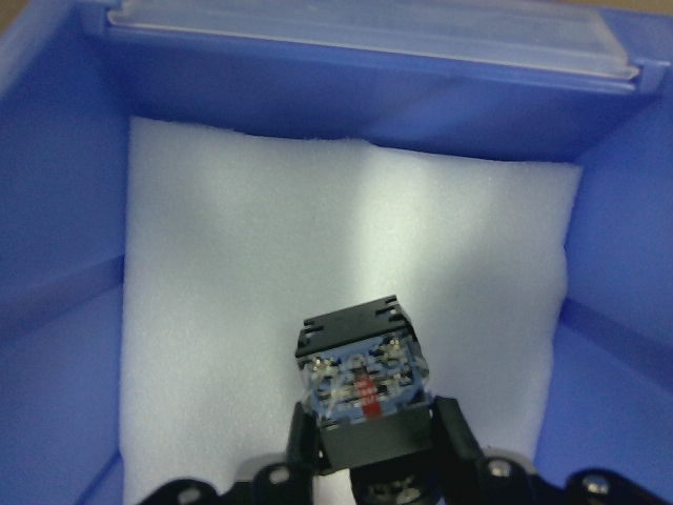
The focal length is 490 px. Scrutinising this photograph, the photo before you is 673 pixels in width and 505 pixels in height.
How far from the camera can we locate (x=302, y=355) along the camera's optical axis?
5.99 inches

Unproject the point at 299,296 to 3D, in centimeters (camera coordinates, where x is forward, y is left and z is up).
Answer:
(19.2, 1.6, -1.7)

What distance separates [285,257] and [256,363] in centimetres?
4.5

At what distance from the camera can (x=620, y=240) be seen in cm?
16.4

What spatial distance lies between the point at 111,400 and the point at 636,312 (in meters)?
0.19

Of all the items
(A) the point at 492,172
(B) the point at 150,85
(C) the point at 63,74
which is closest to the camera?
(C) the point at 63,74

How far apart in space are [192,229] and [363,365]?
0.279ft

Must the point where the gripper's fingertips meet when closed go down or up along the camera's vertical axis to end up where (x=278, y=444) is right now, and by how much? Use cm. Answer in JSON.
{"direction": "down", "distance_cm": 2.2}

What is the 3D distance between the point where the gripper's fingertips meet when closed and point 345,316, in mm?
38

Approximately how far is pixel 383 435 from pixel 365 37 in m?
0.12

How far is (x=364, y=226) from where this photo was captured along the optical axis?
189 millimetres

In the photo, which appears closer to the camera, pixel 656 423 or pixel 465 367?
pixel 656 423

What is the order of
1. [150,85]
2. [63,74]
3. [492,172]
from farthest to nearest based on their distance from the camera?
[492,172] → [150,85] → [63,74]

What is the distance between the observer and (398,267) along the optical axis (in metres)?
0.19

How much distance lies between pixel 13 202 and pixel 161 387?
0.325 ft

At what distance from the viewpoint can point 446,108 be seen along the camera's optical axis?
0.16m

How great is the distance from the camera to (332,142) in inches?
7.26

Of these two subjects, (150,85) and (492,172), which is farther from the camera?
(492,172)

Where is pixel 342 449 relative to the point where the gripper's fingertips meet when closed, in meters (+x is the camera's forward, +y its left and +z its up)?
(-0.018, 0.011, 0.000)

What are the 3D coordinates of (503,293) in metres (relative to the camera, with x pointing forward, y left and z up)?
(0.194, -0.065, -0.016)

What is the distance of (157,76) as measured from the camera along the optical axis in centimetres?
15.8

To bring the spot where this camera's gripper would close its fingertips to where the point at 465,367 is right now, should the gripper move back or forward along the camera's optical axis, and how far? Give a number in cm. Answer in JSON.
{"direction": "forward", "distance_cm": 3.9}

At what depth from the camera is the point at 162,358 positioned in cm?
19.4

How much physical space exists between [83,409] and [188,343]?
1.67 inches

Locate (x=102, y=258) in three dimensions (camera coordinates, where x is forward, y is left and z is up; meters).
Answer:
(0.171, 0.082, -0.002)

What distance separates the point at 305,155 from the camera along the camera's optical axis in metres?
0.18
